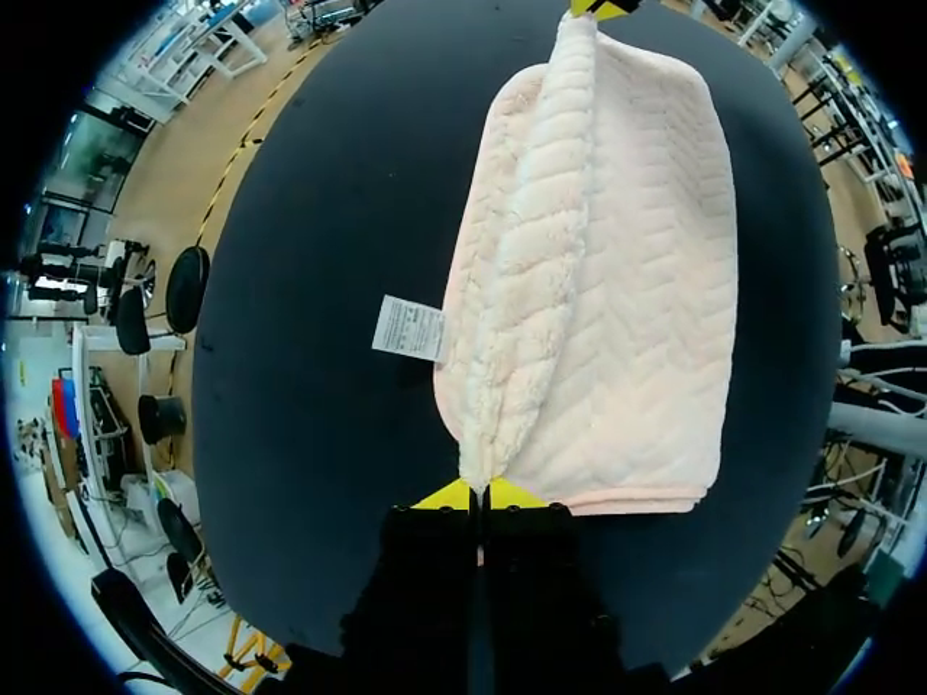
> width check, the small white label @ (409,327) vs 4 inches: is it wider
No
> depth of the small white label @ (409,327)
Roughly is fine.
7 inches
